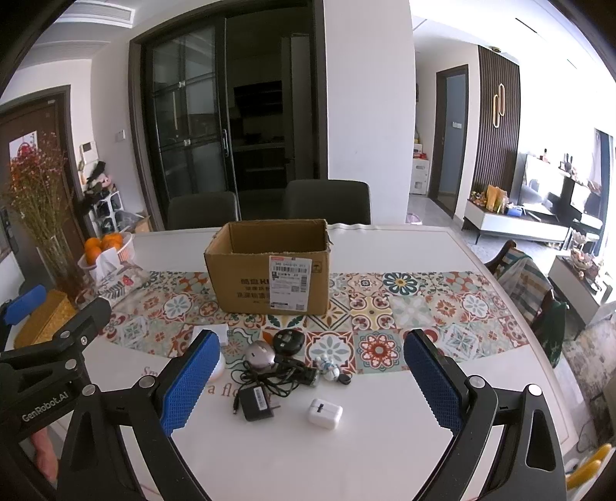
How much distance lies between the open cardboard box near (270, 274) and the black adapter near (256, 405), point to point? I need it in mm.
Just about 227 millimeters.
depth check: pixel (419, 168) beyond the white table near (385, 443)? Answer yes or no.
yes
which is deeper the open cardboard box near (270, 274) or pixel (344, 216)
The more distant is pixel (344, 216).
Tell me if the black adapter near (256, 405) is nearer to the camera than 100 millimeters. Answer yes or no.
no
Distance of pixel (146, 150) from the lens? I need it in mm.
The depth is 1464 millimeters.
